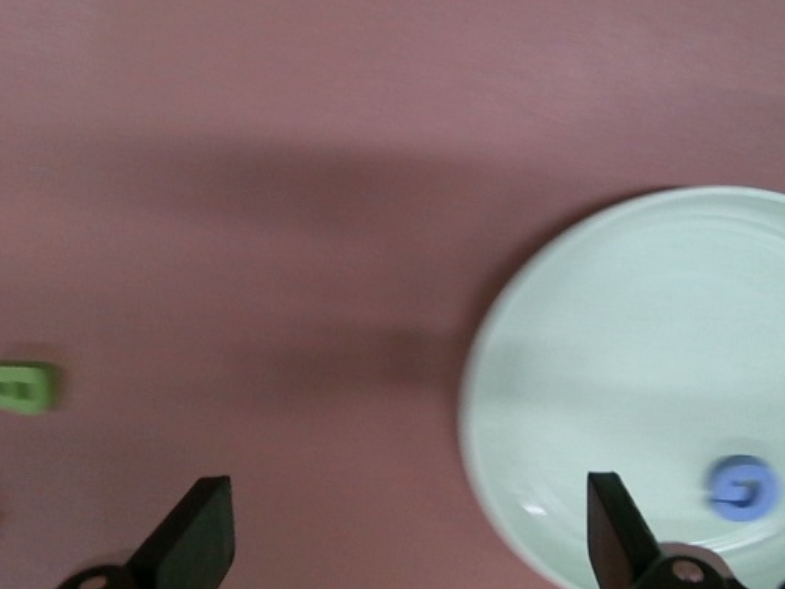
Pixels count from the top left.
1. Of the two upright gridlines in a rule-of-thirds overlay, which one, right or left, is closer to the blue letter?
right
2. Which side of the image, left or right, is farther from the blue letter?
left
